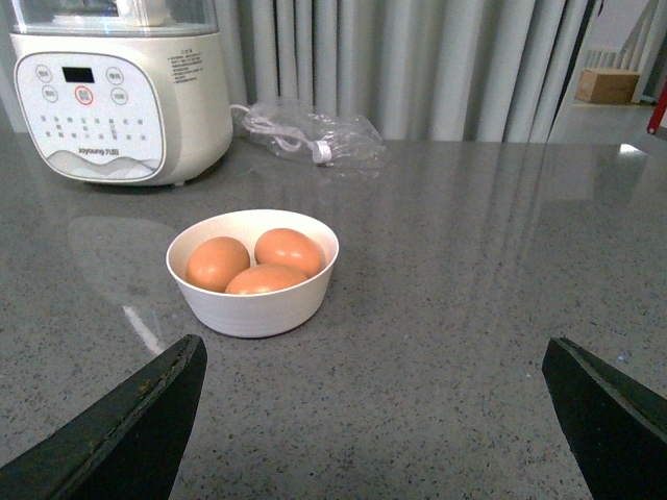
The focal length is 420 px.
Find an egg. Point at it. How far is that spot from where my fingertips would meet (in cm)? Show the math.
Where the fingertips would meet: pixel (366, 348), depth ≈ 10.0 cm
Egg: pixel (265, 278), depth ≈ 26.4 cm
Ahead = object depth − fingertip depth = 26.4 − 10.0 = 16.4 cm
Right of the fingertips ≈ -5.2 cm
Down from the fingertips ≈ -0.8 cm
Straight-line distance = √(ahead² + right² + down²) = √(16.4² + (-5.2)² + (-0.8)²) = 17.2 cm
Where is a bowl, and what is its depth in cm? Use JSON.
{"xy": [261, 315], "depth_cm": 25.5}
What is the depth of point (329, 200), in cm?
48.9
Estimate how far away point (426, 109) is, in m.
0.733
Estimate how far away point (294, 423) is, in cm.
22.3
